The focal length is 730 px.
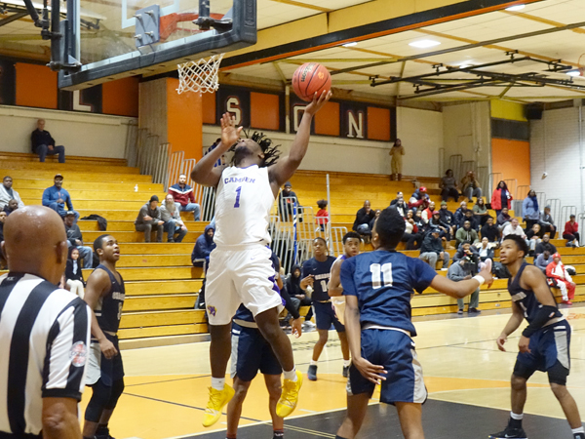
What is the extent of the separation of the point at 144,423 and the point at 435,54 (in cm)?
1489

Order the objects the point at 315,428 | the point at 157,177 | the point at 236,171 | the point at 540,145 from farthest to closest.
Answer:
the point at 540,145 → the point at 157,177 → the point at 315,428 → the point at 236,171

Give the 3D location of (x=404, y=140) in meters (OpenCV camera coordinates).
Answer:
(4.01, -2.82, 26.30)

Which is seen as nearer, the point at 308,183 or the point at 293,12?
the point at 293,12

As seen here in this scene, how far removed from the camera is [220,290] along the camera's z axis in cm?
497

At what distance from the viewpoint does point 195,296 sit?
1395 cm

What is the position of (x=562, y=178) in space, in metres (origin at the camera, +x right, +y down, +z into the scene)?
(9.89, -1.52, 26.88)

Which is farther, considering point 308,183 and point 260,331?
point 308,183

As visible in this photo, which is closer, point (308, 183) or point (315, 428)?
point (315, 428)

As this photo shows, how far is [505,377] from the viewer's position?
9.20 metres

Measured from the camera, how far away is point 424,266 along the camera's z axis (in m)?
4.34

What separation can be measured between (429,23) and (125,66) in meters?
9.27

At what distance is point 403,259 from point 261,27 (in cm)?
1322

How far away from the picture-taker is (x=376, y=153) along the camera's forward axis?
25547 mm

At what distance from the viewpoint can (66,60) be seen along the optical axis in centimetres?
650

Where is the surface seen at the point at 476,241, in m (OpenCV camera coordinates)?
(5.05, 0.60, 20.14)

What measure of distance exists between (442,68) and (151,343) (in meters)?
13.2

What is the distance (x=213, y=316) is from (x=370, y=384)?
51.9 inches

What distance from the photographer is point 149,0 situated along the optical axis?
6.19 meters

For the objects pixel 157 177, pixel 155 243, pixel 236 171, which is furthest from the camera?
pixel 157 177

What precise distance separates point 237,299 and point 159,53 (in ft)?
7.30

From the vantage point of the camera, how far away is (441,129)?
1078 inches

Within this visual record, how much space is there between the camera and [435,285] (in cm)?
413
